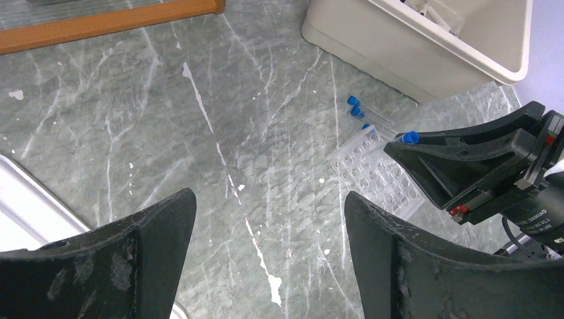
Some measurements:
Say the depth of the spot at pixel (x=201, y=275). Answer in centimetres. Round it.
Somewhere near 33 cm.

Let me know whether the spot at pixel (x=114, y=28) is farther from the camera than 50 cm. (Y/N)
N

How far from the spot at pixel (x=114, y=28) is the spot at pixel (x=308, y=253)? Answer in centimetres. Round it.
They're about 36 cm apart.

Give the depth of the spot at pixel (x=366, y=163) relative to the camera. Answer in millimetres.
Its depth is about 426 mm.

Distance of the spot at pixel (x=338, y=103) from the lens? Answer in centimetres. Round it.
Depth: 43 cm.

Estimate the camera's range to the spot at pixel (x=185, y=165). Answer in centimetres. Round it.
Its depth is about 34 cm.

